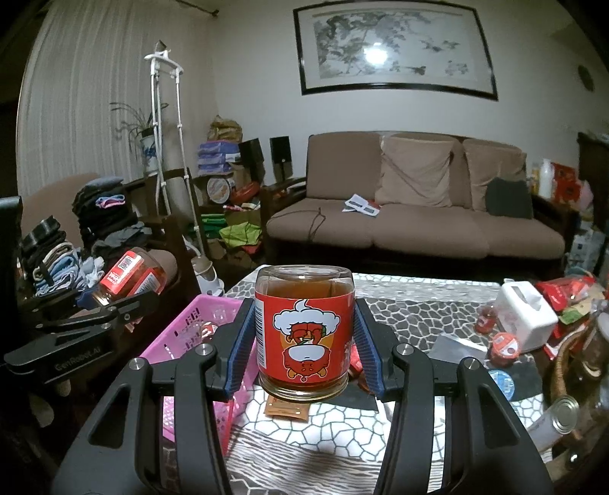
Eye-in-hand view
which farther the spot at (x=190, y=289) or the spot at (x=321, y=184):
The spot at (x=321, y=184)
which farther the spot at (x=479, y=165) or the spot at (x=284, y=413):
The spot at (x=479, y=165)
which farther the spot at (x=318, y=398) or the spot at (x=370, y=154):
The spot at (x=370, y=154)
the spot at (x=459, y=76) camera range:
1.171 meters
